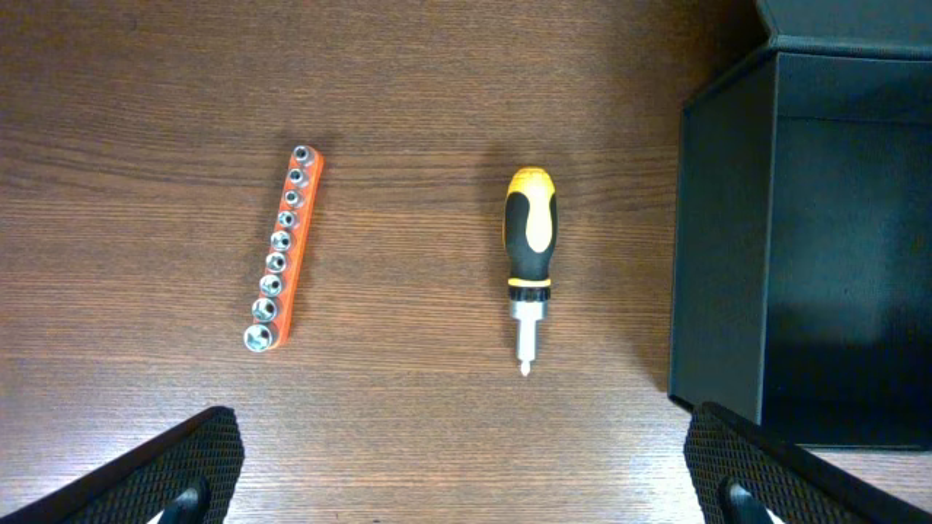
- Say whether the box located at (801, 335) is left of the gripper. (yes/no)
- No.
- Estimate depth: the yellow-black screwdriver located at (529, 226). (Unit: cm) Round it. Answer in a sentence.
- Along the camera's viewing axis, the yellow-black screwdriver located at (529, 226) is 26 cm out.
- Gripper needs to go left or right to reach the yellow-black screwdriver located at (529, 226)? Answer in a sentence.
- To line up with the yellow-black screwdriver located at (529, 226), the gripper must shift right.
- The orange socket rail located at (267, 334) left of the gripper? (yes/no)
- Yes.
- How much more must the gripper move forward for its fingers to be level with the box located at (801, 335)? (Unit: cm) Round it. Answer in a sentence.
- The axial distance from the jaws to the box located at (801, 335) is 17 cm.
- How far does the camera sit from the orange socket rail located at (267, 334)? (Unit: cm) Round it. Answer in a sentence.
- The orange socket rail located at (267, 334) appears at a camera distance of 27 cm.
